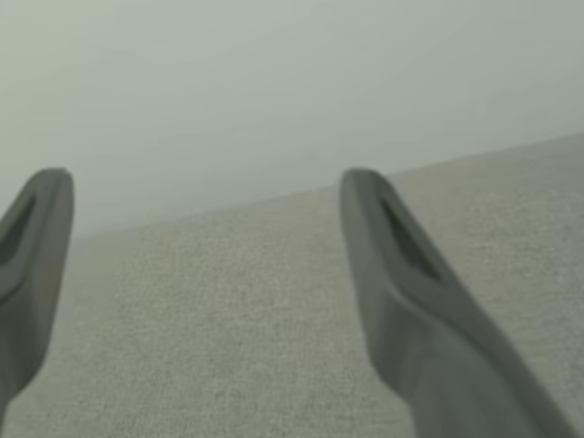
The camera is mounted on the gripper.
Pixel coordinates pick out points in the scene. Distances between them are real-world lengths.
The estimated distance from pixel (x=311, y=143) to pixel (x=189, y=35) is 0.16 m.
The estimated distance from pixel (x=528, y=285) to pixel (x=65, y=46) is 0.47 m.
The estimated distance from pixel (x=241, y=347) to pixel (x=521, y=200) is 0.19 m.
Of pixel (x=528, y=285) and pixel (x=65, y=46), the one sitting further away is pixel (x=65, y=46).
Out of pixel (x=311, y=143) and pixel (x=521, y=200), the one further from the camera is pixel (x=311, y=143).
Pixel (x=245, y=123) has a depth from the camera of 0.65 m.
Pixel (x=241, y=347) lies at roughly 0.36 m from the camera.
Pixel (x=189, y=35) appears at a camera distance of 0.60 m.
